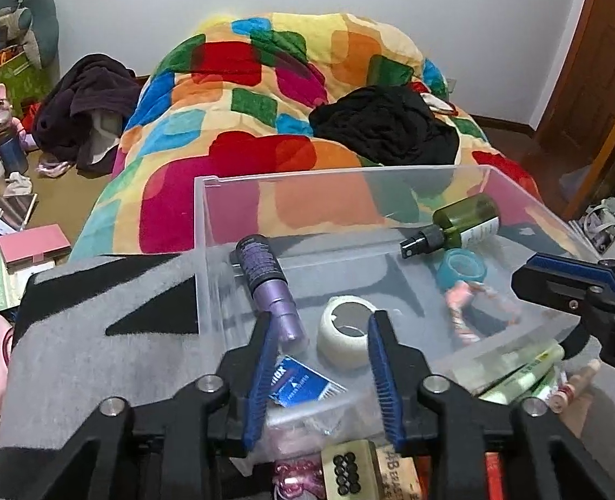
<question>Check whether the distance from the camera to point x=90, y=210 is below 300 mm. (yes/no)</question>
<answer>No.</answer>
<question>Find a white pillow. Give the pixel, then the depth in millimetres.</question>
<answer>Not in the image.</answer>
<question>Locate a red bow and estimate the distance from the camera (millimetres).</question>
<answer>Not in this picture.</answer>
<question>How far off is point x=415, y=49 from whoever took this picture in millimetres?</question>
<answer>800</answer>
